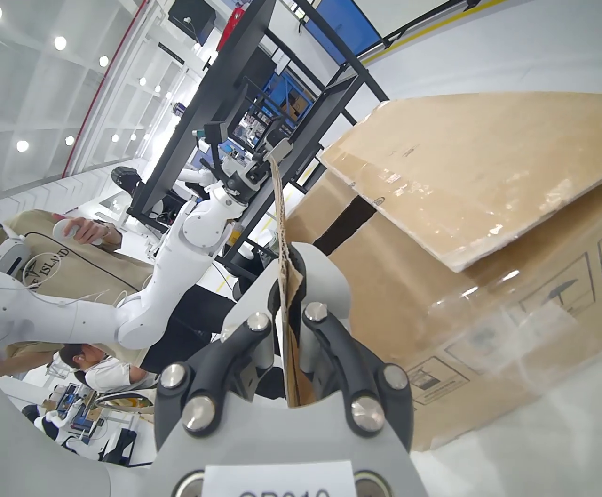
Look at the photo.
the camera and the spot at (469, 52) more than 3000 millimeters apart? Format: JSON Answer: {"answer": false}
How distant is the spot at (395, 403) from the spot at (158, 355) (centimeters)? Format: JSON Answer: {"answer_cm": 95.5}
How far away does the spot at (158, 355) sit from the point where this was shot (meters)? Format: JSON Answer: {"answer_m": 0.796}
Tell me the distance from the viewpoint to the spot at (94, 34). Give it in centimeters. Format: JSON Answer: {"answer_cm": 303.9}
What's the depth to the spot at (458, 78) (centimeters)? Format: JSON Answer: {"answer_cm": 147.9}
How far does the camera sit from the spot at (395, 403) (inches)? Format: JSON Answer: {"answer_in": 2.4}
